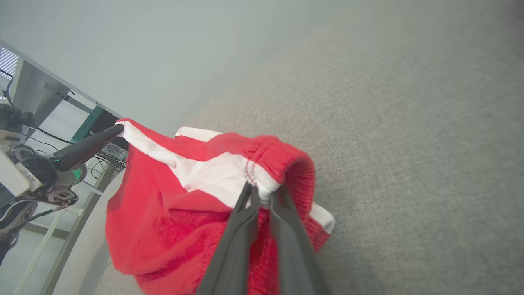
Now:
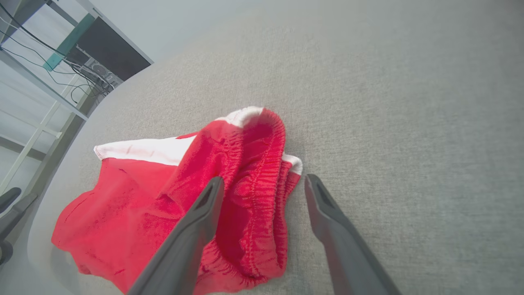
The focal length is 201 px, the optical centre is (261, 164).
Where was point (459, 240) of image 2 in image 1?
out of view
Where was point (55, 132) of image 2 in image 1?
[77, 210]
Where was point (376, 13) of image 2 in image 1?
[349, 96]
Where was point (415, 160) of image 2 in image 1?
out of view
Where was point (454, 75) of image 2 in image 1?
[475, 192]
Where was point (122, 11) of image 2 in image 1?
[123, 100]
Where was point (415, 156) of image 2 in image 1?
out of view
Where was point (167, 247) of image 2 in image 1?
on the gripper
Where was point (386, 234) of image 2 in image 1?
out of view
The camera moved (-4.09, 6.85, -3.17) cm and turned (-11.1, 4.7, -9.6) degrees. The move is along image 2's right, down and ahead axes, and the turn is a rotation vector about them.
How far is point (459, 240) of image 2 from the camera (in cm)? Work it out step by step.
Match in image 1: out of view, so can't triangulate
Estimated depth ≈ 10.0 cm
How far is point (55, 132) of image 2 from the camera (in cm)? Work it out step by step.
Match in image 1: (77, 210)
Lens distortion: too large to triangulate
Estimated depth ≈ 177.6 cm
